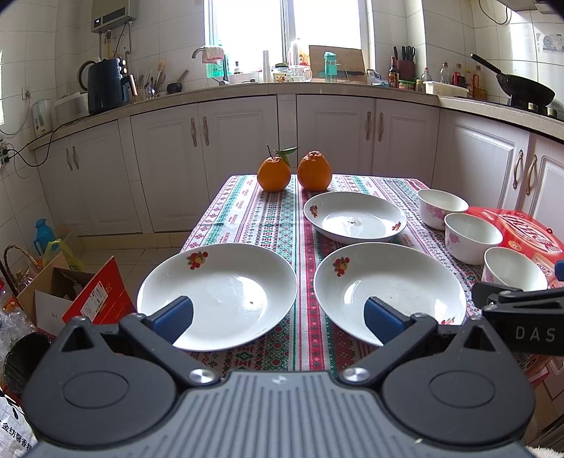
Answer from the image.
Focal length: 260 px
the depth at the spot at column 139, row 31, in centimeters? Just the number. 116.5
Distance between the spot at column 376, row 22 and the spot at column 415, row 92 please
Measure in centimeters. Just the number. 75.7
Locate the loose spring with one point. No loose spring in this image.
